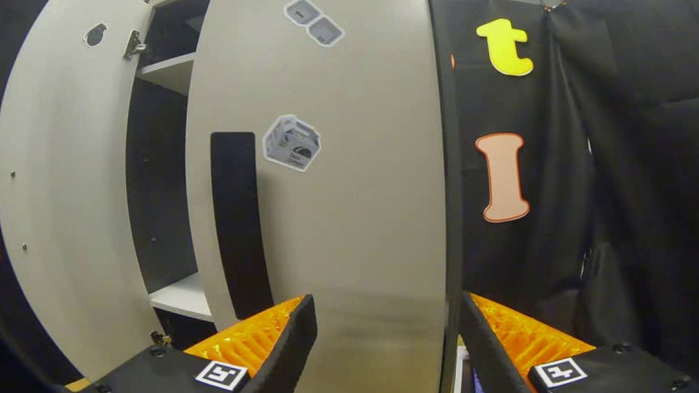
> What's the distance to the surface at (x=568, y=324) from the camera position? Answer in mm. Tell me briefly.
The z-distance from the camera to the surface at (x=568, y=324) is 840 millimetres.
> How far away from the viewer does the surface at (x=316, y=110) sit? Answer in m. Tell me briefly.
Seen from the camera, the surface at (x=316, y=110) lies at a depth of 0.297 metres.
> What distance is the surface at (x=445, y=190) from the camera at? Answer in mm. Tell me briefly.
From where the picture was taken, the surface at (x=445, y=190) is about 317 millimetres away.
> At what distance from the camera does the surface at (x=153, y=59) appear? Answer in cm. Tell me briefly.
Along the camera's viewing axis, the surface at (x=153, y=59) is 39.2 centimetres out.
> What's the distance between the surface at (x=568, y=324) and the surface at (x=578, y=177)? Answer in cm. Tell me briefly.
Measured point to point, the surface at (x=568, y=324) and the surface at (x=578, y=177) are 65.0 centimetres apart.
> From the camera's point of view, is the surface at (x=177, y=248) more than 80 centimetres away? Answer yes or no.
No.
